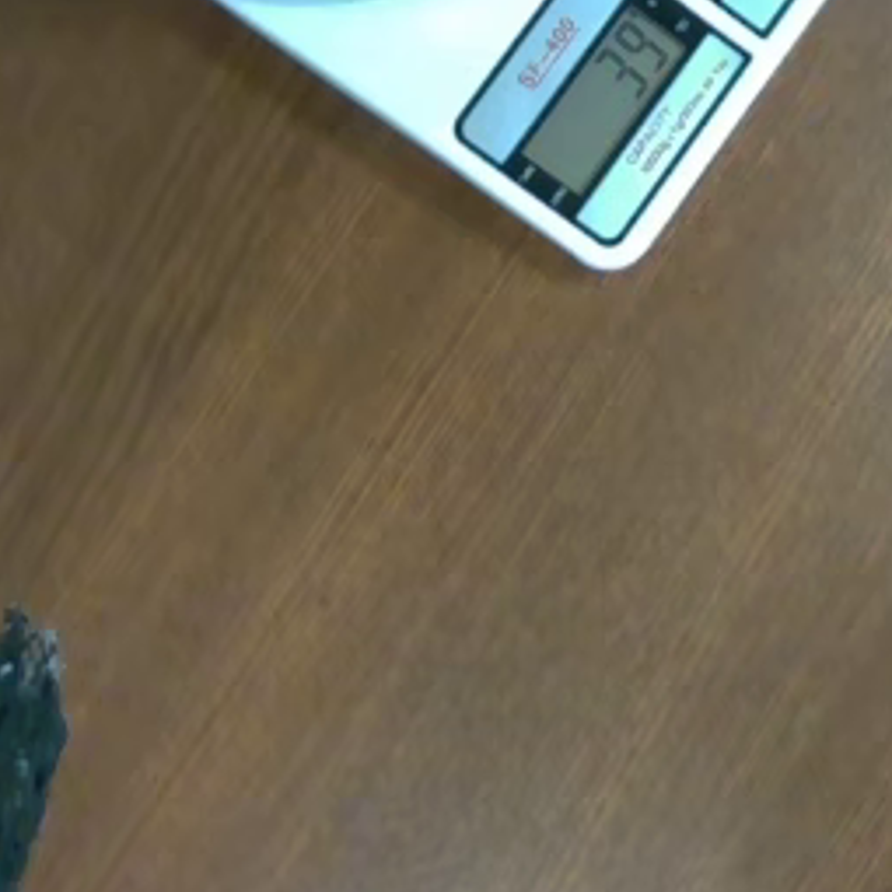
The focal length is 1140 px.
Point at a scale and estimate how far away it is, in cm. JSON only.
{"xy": [554, 15], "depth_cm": 31.3}
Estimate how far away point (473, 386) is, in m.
0.33
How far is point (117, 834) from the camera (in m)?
0.32
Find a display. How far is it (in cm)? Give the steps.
Location: (610, 96)
Opposite edges: (549, 175), (658, 25)
Apparent size = √((658 − 549)² + (175 − 25)²) = 185 px
Actual size ≈ 5.2 cm
Depth = focal length × actual size / apparent size = 1140 × 5.2 / 185 = 32.0 cm
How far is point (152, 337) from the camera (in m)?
0.33
